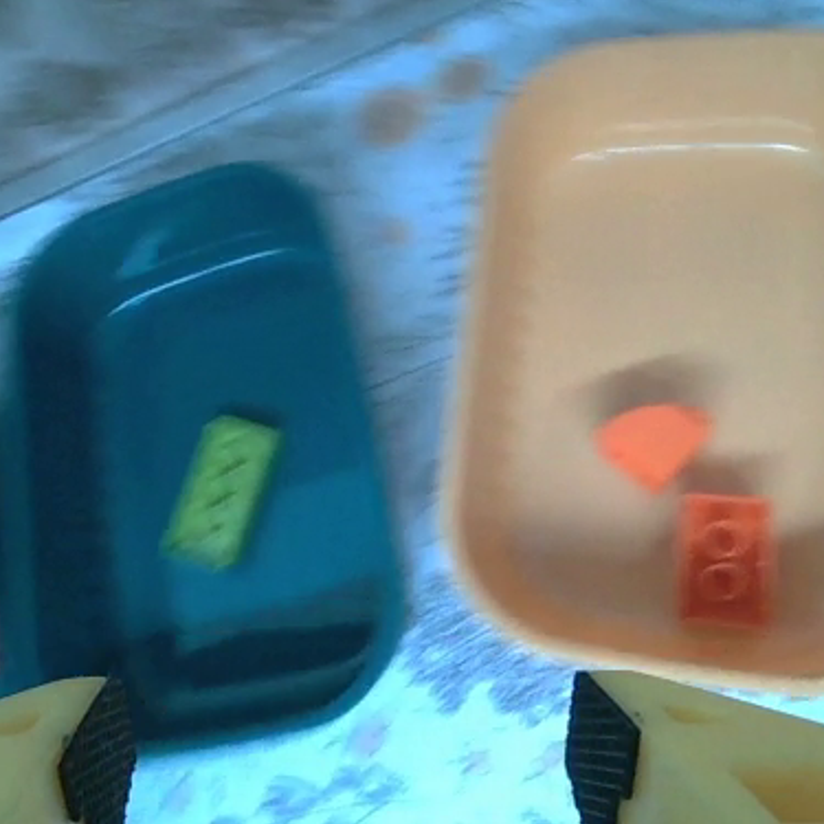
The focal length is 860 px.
Which edge of the orange lego at 726,530, right or left as the camera sees it, should a person grab to hold it at the end nearest the gripper? Format: JSON
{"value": "left"}
Where should a robot be, right or left of the orange container at 717,229, to pull it away from the side edge of the picture it's nearest? Format: JSON
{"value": "left"}
